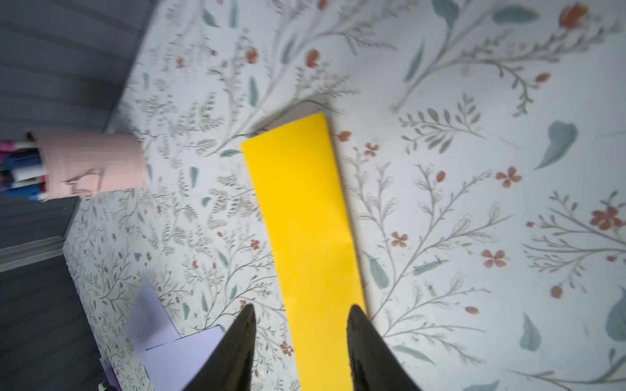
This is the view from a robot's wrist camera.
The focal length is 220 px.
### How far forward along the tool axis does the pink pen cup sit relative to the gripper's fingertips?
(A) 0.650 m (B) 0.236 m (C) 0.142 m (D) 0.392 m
B

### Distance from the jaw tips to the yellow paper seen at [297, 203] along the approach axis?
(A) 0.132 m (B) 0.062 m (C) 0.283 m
A

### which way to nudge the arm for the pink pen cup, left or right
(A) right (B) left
B

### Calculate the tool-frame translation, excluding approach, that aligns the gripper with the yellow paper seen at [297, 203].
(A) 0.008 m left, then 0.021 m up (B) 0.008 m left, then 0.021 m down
B

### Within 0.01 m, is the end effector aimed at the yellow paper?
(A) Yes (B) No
B

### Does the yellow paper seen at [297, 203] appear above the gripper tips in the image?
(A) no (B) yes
B

